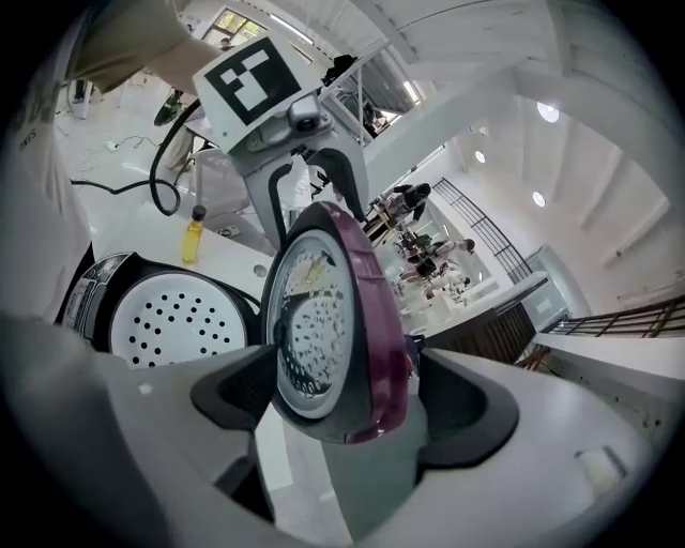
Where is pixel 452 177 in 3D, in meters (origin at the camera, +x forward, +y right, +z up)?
(5.127, 4.107, 3.631)

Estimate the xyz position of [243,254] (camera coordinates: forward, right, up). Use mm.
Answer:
(554, -397, 60)

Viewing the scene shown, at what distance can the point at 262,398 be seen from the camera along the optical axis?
2.39 inches

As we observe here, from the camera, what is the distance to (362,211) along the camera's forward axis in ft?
0.59

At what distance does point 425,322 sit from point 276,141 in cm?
302.5

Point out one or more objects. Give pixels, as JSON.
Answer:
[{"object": "lid", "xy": [343, 322]}]

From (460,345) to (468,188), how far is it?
17.895 feet

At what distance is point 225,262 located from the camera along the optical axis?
0.48 m

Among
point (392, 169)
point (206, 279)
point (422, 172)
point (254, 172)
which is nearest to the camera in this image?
point (254, 172)

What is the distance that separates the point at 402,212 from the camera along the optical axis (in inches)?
83.80

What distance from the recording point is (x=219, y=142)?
3.00 inches

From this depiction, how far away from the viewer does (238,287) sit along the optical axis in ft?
1.56

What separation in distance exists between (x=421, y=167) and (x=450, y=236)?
2.59 metres

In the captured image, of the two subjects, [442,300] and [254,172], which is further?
[442,300]

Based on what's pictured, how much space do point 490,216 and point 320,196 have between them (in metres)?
5.86

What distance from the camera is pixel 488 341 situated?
241.4cm

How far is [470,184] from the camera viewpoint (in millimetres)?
4638

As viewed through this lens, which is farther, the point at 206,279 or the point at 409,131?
the point at 409,131
